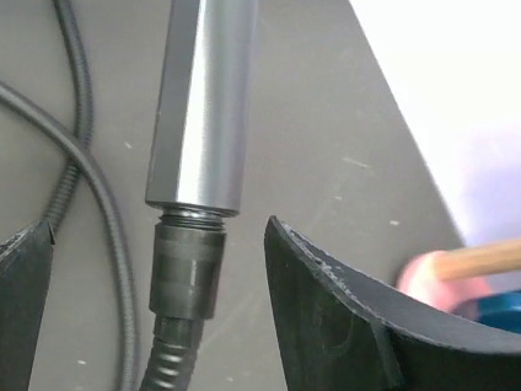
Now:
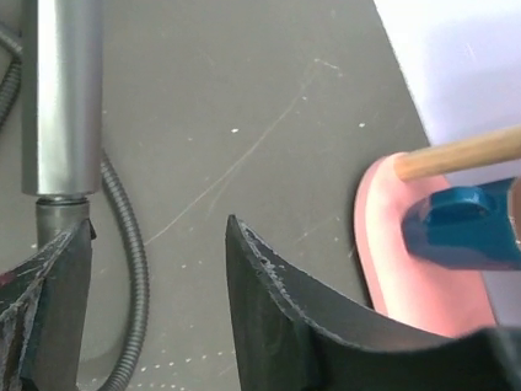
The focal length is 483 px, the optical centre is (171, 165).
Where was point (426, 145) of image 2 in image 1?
[459, 241]
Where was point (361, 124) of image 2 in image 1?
[394, 222]
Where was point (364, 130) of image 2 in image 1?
[397, 229]
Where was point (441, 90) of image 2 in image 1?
[469, 185]
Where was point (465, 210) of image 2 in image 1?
[514, 318]
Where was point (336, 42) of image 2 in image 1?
[363, 141]
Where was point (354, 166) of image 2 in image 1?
[390, 265]
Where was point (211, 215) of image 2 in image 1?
[255, 323]
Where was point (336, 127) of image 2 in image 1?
[370, 226]
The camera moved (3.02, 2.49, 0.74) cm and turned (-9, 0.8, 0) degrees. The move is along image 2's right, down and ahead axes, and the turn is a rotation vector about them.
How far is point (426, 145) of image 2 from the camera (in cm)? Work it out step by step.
In image 1: (459, 241)
Lens distortion: small
With the camera's turn undone = (459, 241) rotated by (9, -0.8, 0) degrees = (447, 164)
Shift in x = 447 − 426 = 21 px
Pixels from centre = 447 − 171 = 276 px
Depth = (focal length × move right − pixels from centre × move ahead) / shift = (483 × 3.02 − 276 × 0.74) / 21 = (1458.66 − 204.24) / 21 = 1254.42 / 21 = 59.7 cm
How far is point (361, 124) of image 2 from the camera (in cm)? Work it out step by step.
In image 1: (394, 222)
Lens distortion: small
With the camera's turn undone = (394, 222) rotated by (9, -0.8, 0) degrees = (385, 146)
Shift in x = 385 − 361 = 24 px
Pixels from centre = 385 − 171 = 214 px
Depth = (focal length × move right − pixels from centre × move ahead) / shift = (483 × 3.02 − 214 × 0.74) / 24 = (1458.66 − 158.36) / 24 = 1300.3 / 24 = 54.2 cm
